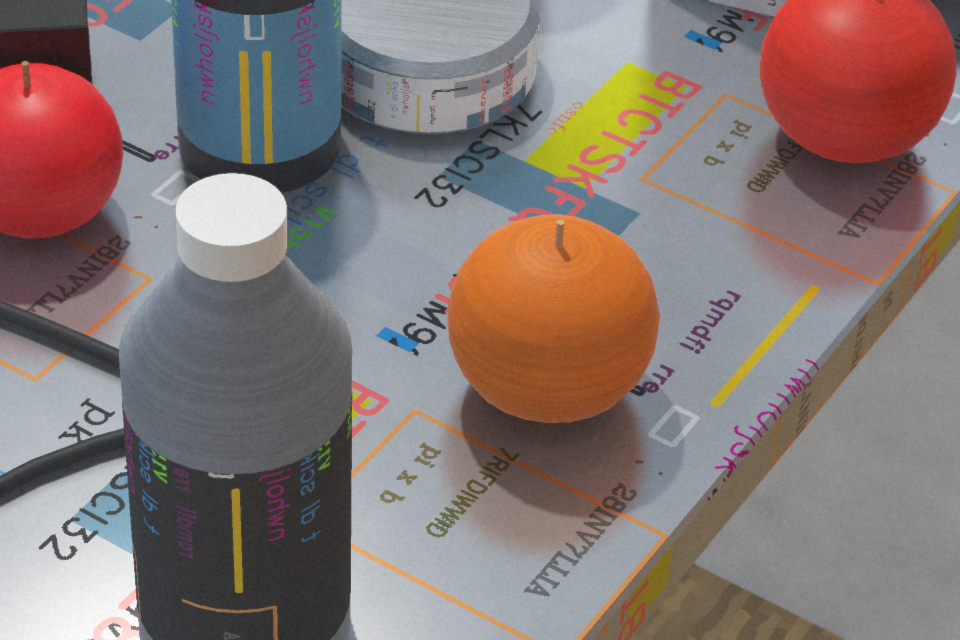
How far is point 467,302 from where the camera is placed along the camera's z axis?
90.3cm

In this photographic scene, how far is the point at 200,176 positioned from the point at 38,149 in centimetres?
8.3

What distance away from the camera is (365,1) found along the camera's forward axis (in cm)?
104.4

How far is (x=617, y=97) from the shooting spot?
106.4cm

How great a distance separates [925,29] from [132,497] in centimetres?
36.5

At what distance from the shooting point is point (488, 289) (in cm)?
89.7

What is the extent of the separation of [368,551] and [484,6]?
0.253 m

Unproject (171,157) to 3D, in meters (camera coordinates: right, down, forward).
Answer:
(-0.115, -0.061, 1.027)

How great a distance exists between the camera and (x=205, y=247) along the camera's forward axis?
73.6 centimetres

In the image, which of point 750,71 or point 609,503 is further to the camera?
point 750,71

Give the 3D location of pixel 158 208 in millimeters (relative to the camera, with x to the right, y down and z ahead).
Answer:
(-118, -41, 1006)

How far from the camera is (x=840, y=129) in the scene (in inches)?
39.51

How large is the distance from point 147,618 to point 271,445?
0.099 m

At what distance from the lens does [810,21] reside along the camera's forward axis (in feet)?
3.290

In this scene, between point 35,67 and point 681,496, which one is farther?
point 35,67

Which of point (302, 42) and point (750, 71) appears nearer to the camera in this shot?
point (302, 42)

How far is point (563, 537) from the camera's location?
0.894 metres
